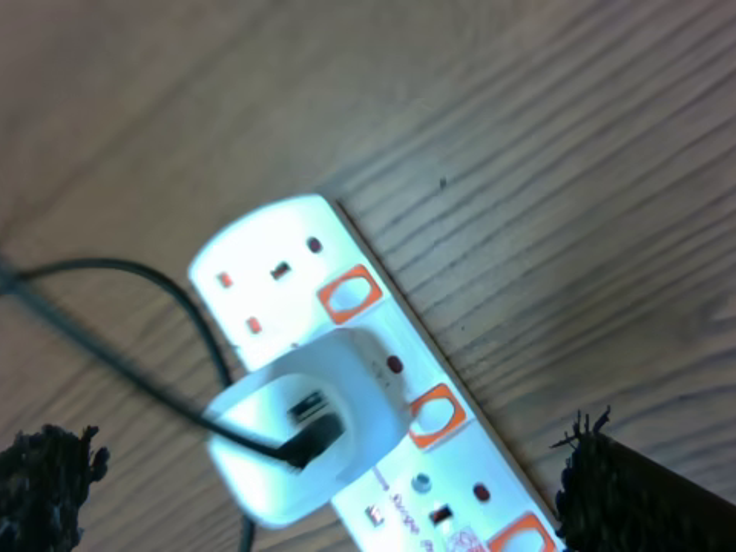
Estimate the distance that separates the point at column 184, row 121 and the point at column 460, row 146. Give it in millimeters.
131 millimetres.
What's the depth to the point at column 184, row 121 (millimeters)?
234 millimetres.
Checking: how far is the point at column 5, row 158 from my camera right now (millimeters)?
260 millimetres.
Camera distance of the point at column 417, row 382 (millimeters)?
189 millimetres.
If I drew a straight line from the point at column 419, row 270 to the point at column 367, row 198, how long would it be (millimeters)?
38 millimetres.
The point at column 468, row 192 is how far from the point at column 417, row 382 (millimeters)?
79 millimetres.
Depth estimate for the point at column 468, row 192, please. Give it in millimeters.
205 millimetres.
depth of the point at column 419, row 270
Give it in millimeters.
210 millimetres.
